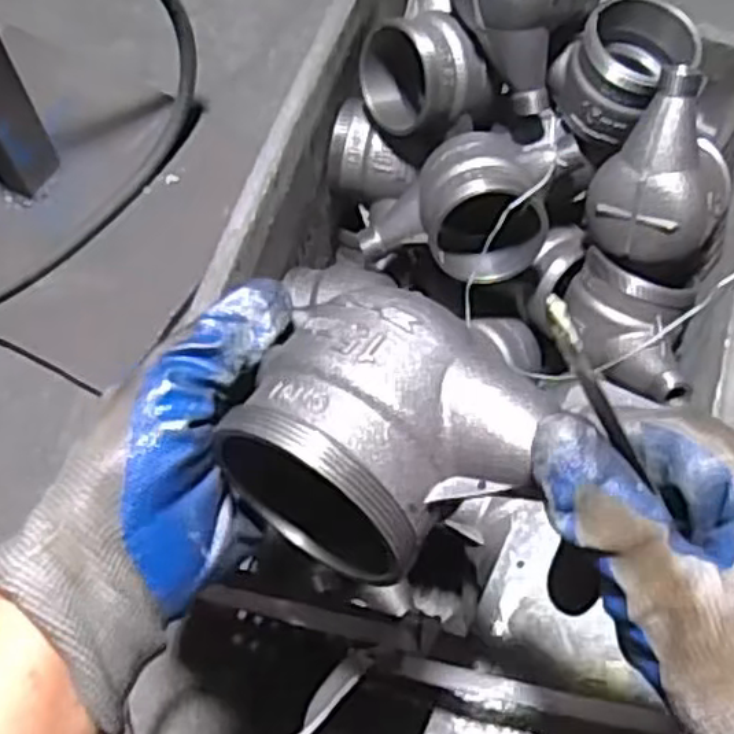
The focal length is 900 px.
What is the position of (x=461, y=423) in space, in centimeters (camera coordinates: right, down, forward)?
(2.9, 1.7, 28.1)

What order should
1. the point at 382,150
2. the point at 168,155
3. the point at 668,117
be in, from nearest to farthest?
the point at 668,117, the point at 382,150, the point at 168,155

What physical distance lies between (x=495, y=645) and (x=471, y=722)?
4.1 centimetres

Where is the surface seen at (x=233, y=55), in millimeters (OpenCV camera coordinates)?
(-139, -327, 948)

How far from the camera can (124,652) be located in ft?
0.990

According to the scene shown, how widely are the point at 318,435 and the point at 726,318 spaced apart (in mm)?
372

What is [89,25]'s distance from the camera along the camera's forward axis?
959 millimetres

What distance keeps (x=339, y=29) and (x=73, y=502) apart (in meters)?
0.435

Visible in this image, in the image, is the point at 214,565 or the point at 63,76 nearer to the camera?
the point at 214,565

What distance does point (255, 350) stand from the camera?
1.088 feet

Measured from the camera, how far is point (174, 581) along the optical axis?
312 mm

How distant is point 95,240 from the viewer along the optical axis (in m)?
0.847

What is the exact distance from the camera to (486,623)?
0.482 meters

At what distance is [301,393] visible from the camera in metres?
0.284

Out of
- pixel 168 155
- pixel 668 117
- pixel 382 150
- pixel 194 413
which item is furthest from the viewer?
pixel 168 155

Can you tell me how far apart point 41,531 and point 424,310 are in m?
0.144

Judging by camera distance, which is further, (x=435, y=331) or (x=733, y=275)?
(x=733, y=275)

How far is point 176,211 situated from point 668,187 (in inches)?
19.38

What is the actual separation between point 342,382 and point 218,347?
0.065 metres

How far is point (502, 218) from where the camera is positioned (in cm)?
57.3

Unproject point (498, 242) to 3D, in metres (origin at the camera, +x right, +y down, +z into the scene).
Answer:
(0.088, -0.084, 0.603)

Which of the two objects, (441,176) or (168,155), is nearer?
(441,176)

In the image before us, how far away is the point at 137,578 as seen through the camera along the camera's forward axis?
30.3 centimetres
